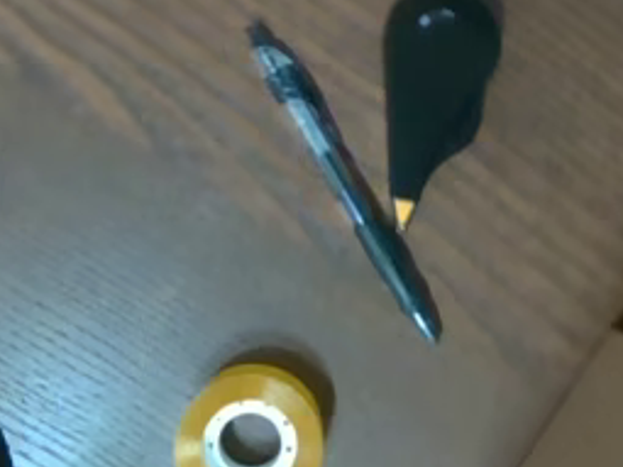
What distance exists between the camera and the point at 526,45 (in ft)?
1.04

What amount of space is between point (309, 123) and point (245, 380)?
0.331ft

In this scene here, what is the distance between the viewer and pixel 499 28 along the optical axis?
1.040 ft

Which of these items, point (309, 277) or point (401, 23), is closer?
point (401, 23)

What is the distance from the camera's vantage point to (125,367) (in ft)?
1.05

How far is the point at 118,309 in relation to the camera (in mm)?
319

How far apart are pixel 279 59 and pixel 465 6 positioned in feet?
0.25

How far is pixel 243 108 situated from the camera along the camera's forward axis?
0.32 meters

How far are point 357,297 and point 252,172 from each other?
0.213 ft

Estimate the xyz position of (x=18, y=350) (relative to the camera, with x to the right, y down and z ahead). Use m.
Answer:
(-0.112, 0.045, 0.319)

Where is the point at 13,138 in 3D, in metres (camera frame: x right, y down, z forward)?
(-0.114, -0.037, 0.316)

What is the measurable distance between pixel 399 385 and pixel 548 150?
114 millimetres

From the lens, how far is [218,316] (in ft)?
1.05

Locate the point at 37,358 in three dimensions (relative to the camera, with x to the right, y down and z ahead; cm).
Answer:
(-10.5, 4.8, 32.0)

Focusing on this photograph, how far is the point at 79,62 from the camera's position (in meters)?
0.32

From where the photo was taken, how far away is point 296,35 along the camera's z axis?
31.6 centimetres

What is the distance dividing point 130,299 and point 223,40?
0.355 ft

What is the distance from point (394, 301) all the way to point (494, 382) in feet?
0.17

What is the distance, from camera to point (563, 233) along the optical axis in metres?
0.32
